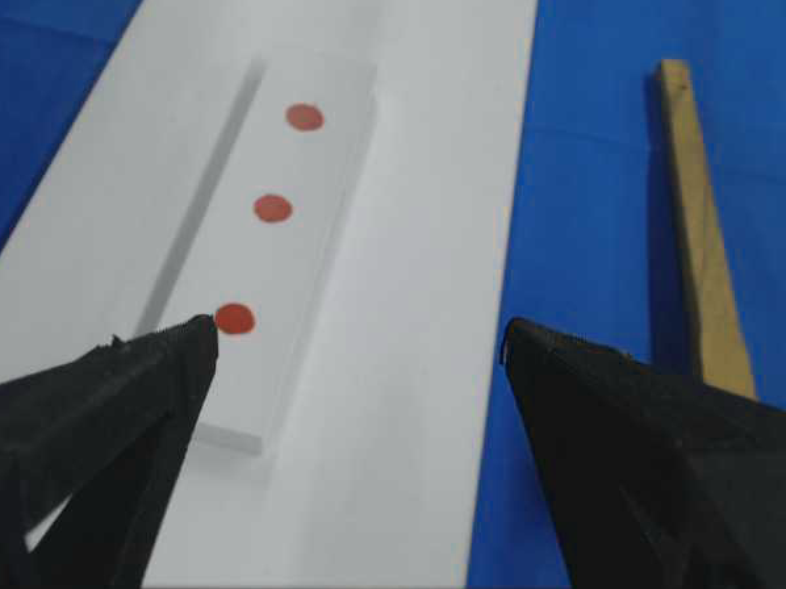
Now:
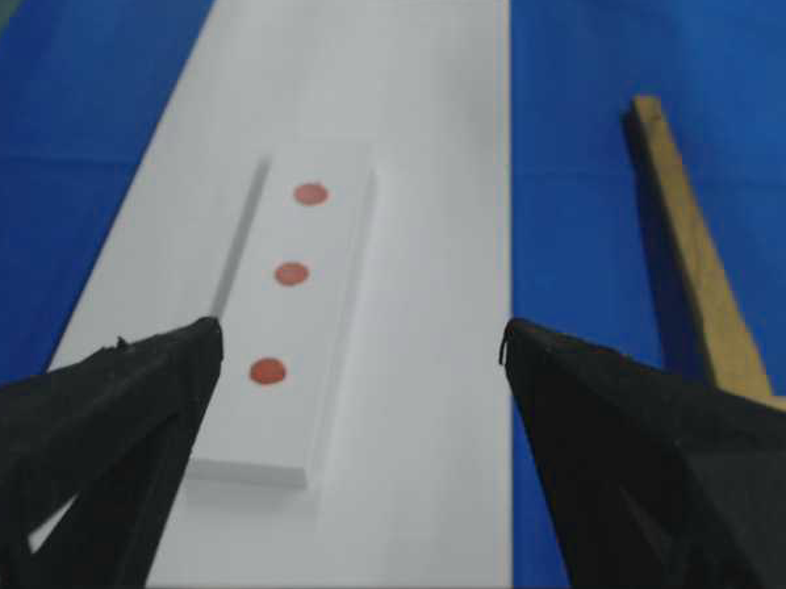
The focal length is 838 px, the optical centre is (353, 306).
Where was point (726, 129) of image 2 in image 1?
[751, 112]
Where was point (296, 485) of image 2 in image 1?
[252, 451]
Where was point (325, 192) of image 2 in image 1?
[320, 117]
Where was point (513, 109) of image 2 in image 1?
[533, 51]
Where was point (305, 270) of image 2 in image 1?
[288, 206]
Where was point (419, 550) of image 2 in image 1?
[374, 537]
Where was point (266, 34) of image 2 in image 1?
out of view
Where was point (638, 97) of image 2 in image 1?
[666, 61]
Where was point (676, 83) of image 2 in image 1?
[707, 50]
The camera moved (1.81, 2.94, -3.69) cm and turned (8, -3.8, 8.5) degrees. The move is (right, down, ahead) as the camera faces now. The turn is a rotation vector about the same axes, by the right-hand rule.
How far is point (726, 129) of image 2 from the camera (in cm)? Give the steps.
Match in image 1: (751, 112)
Lens distortion: small
Without the rotation = (751, 112) rotated by (-8, 3.8, -8.5) degrees = (784, 167)
Shift in x = 784 - 726 = 58 px
Pixels from centre = 784 - 353 = 431 px
Depth = (focal length * move right - pixels from centre * move ahead) / shift = (838 * 1.81 - 431 * (-3.69)) / 58 = (1516.78 - (-1590.39)) / 58 = 3107.17 / 58 = 53.6 cm
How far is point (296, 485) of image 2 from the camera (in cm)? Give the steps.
Match in image 1: (252, 451)
Lens distortion: small
Without the rotation = (252, 451) rotated by (-8, 3.8, -8.5) degrees = (337, 584)
Shift in y = 584 - 485 = 99 px
Pixels from centre = 584 - 306 = 278 px
Depth = (focal length * move down - pixels from centre * move ahead) / shift = (838 * 2.94 - 278 * (-3.69)) / 99 = (2463.72 - (-1025.82)) / 99 = 3489.54 / 99 = 35.2 cm
